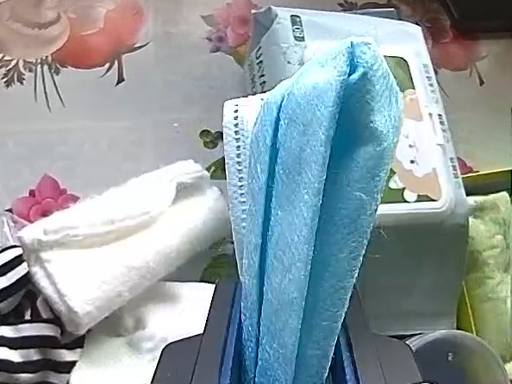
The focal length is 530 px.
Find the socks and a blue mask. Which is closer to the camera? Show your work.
Socks: at (110, 247), depth ~ 21.5 cm
Blue mask: at (309, 221), depth ~ 9.1 cm
Depths: 9.1 < 21.5
Closer: blue mask
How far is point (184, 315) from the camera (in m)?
0.230
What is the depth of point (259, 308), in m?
0.097
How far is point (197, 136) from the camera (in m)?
0.293
